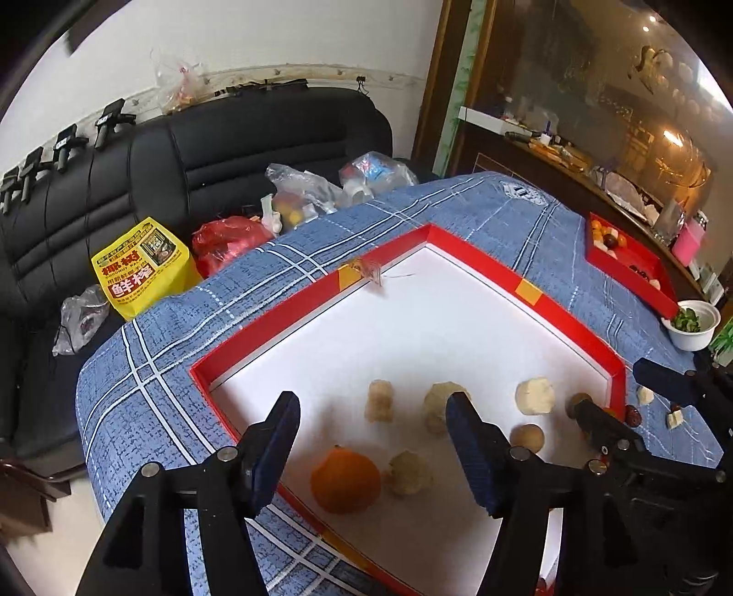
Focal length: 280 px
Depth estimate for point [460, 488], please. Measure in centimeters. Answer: Around 14.0 cm.
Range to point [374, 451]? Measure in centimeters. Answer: Around 15.1 cm.
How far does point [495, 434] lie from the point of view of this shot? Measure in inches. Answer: The camera is 3.2 in from point [495, 434].
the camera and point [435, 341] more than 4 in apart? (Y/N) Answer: Y
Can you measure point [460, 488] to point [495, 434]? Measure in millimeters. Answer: Estimated: 84 mm.
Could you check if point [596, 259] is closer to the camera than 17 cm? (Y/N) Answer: N
